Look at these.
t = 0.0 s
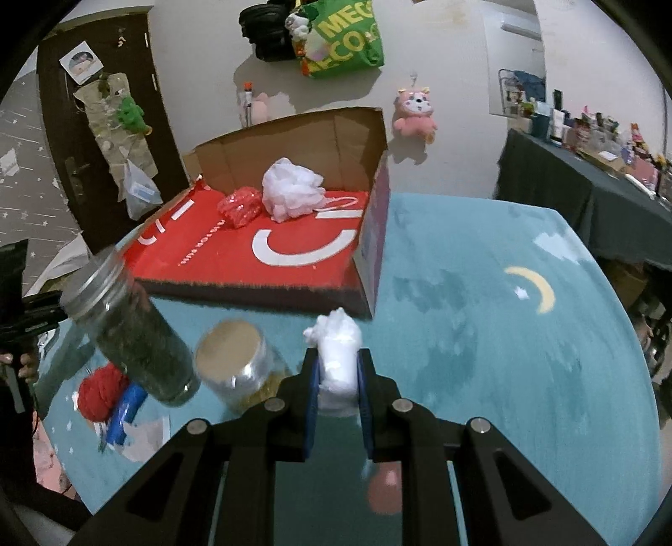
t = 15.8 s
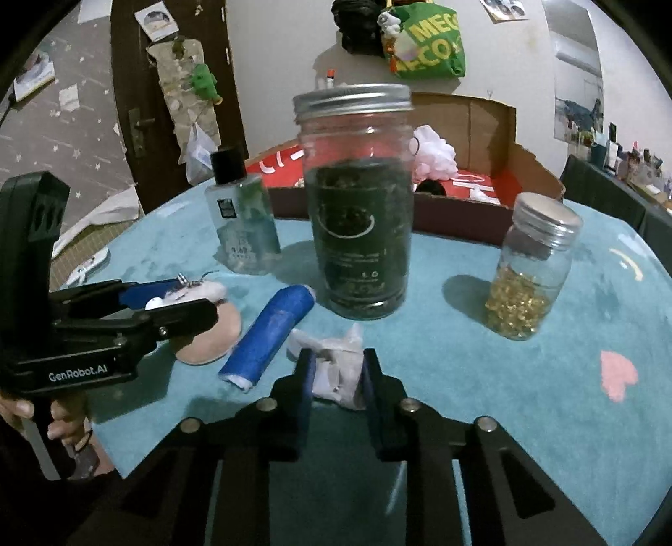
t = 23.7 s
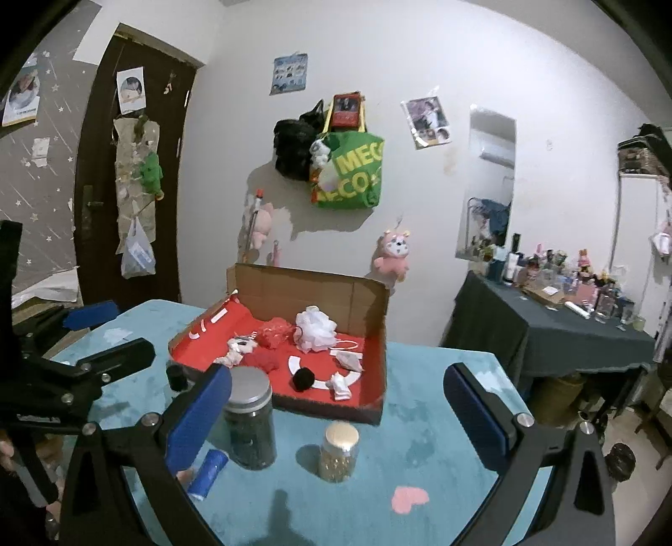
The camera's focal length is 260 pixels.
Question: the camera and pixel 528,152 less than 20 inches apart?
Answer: nope

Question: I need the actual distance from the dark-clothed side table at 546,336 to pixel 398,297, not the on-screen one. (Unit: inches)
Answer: 33.1

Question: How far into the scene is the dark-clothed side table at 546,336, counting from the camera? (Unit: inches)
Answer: 25.1

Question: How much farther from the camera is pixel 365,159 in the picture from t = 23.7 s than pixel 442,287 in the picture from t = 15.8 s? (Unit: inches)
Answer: 34.4

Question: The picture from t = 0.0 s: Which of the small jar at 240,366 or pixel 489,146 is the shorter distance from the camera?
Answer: small jar at 240,366

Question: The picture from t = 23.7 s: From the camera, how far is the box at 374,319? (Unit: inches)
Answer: 22.0

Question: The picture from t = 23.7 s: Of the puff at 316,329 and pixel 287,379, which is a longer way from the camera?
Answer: puff at 316,329

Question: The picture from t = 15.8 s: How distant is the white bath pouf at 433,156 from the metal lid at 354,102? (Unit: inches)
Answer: 11.2

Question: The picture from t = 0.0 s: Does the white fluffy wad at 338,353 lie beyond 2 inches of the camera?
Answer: yep

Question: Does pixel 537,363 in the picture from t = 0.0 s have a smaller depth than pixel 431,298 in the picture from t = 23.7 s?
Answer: yep

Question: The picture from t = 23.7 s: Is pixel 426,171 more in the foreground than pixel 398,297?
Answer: yep

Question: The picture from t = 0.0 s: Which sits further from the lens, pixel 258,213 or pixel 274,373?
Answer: pixel 258,213

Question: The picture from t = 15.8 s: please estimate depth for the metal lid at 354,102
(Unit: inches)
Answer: 3.2

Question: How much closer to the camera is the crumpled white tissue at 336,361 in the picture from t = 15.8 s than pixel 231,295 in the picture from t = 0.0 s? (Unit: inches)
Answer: 4.3

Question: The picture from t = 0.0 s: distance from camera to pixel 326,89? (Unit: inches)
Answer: 34.9

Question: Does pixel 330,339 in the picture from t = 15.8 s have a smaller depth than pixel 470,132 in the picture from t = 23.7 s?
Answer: yep

